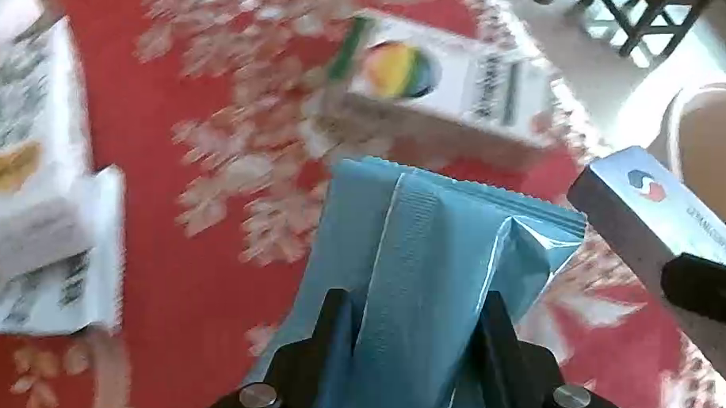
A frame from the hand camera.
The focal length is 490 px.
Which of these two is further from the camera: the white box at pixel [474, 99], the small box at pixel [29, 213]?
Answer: It would be the white box.
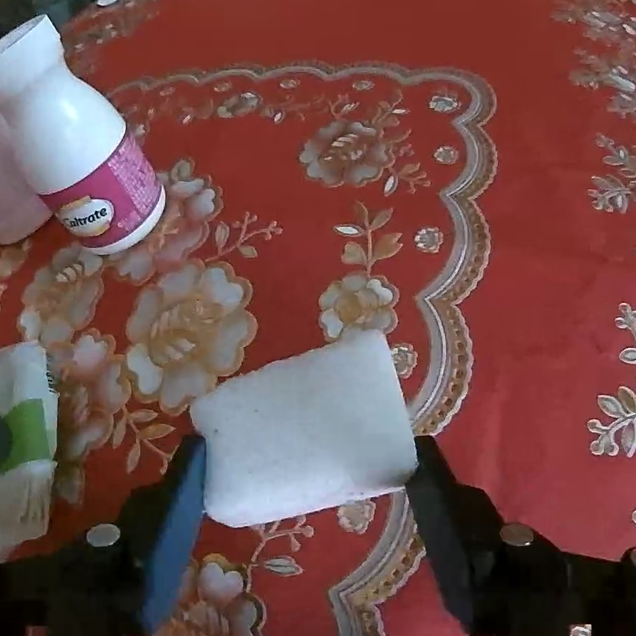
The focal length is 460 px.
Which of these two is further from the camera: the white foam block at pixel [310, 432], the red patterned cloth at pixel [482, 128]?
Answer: It would be the red patterned cloth.
